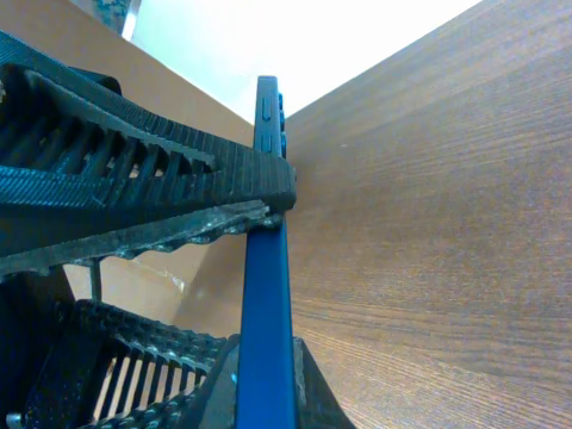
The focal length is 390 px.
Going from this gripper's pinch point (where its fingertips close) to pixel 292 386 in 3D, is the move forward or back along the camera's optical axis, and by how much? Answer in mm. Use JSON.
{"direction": "back", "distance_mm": 31}

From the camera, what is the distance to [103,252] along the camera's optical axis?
0.061 metres

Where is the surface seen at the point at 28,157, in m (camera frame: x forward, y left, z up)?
(0.075, 0.051, 0.011)

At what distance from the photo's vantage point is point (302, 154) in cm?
70.8

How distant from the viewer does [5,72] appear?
76mm

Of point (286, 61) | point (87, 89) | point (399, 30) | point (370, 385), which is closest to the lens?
point (87, 89)

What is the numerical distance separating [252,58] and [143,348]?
692 mm

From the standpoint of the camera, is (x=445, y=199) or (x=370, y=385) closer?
(x=370, y=385)

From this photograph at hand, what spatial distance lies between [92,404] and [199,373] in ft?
0.115

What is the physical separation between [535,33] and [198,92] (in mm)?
667

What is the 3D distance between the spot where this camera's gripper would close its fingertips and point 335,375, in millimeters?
285

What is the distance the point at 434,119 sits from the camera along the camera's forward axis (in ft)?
1.427

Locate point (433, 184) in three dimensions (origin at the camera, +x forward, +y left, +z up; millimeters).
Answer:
(382, -144, 30)

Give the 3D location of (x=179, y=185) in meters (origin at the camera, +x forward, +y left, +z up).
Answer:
(0.068, 0.019, 0.005)

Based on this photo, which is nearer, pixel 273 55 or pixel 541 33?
pixel 541 33

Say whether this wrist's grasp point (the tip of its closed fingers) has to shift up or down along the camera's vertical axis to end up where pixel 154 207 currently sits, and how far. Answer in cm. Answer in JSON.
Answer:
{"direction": "up", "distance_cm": 3.6}

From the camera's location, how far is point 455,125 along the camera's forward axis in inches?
15.74

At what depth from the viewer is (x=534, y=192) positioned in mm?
288

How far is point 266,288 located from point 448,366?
0.248 m

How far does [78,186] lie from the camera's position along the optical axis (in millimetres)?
59

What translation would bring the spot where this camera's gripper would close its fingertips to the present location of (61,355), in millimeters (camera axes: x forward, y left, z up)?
(35, 74, -14)

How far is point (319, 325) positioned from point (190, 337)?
0.952 feet

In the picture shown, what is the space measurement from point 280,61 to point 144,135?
0.686 metres

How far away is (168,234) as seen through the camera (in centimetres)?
6.5

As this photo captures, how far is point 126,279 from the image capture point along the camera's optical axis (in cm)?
76.7

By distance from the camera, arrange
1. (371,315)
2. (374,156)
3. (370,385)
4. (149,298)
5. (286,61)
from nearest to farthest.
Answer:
(370,385) < (371,315) < (374,156) < (286,61) < (149,298)

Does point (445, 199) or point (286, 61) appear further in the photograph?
point (286, 61)
